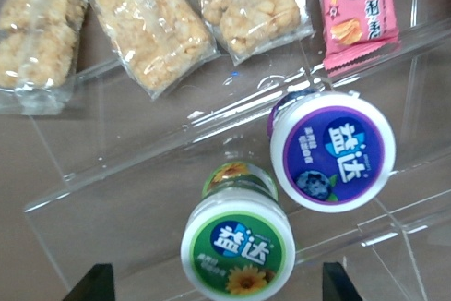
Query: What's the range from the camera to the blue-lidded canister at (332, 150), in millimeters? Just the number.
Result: 156
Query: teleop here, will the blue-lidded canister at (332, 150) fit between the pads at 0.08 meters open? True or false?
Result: true
